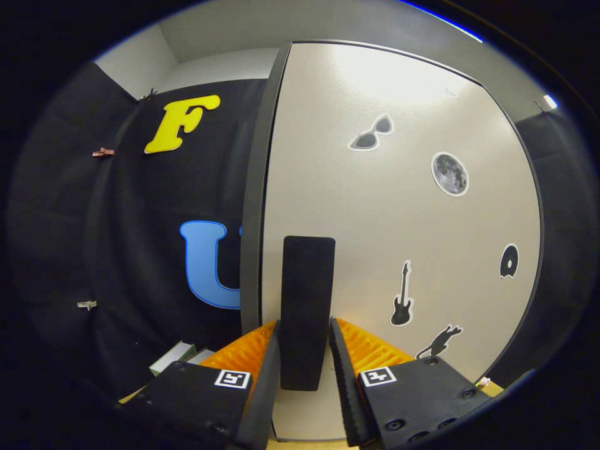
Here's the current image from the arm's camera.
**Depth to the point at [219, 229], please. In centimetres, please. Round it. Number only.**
64

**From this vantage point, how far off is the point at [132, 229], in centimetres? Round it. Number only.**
67

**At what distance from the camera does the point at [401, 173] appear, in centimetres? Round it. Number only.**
15

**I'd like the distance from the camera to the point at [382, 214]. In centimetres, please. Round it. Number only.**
15

